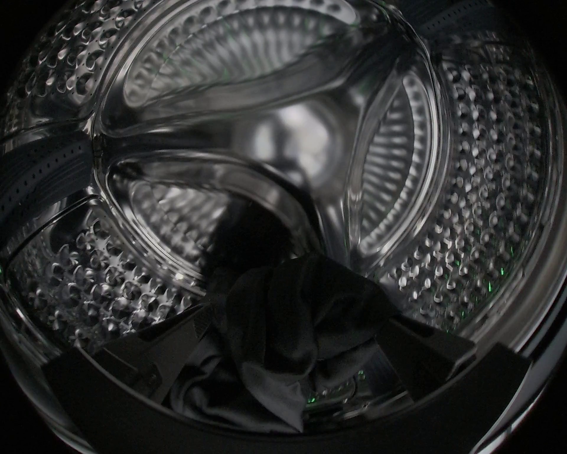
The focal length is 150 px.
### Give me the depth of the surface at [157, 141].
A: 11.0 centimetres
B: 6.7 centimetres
A: 11.0 centimetres

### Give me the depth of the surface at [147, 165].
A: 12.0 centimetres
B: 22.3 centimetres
A: 12.0 centimetres

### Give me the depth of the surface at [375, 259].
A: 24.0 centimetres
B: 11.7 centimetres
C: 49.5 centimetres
A: 24.0 centimetres

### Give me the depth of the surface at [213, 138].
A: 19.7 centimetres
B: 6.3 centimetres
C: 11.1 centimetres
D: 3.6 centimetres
C: 11.1 centimetres

